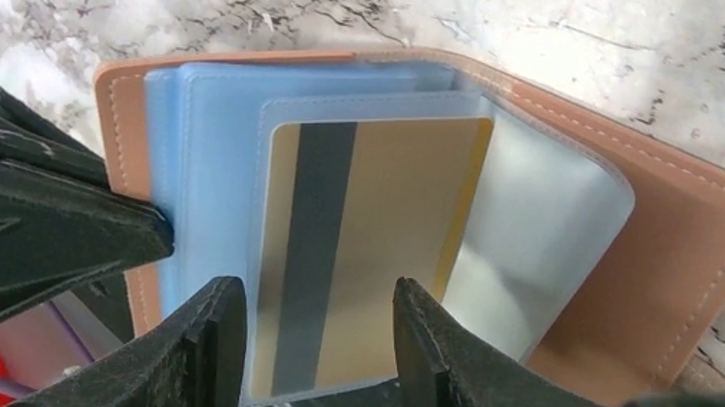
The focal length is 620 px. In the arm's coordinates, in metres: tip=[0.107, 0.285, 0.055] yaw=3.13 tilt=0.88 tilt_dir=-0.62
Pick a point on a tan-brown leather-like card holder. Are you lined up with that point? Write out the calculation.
Tan-brown leather-like card holder: pixel (616, 346)
Going straight down, the gripper lands at: (334, 283)
Gap right in the image: about 0.055 m
Gap up in the image: about -0.011 m
Image right, in the arm's axes = (cos(yaw), sin(yaw)) = (cos(3.13), sin(3.13)) = (-1.000, 0.012)
Image up, in the arm's axes = (-sin(yaw), cos(yaw)) = (-0.012, -1.000)
Move = gap right * image right + gap up * image up = 0.055 * (-1.000, 0.012) + (-0.011) * (-0.012, -1.000) = (-0.055, 0.012) m
New position = tip + move = (0.107, 0.285) + (-0.055, 0.012) = (0.052, 0.297) m
Length of the move = sqrt((-0.055)^2 + 0.012^2) = 0.056 m
Lined up (within 0.02 m)? 0.056 >= 0.02, so no
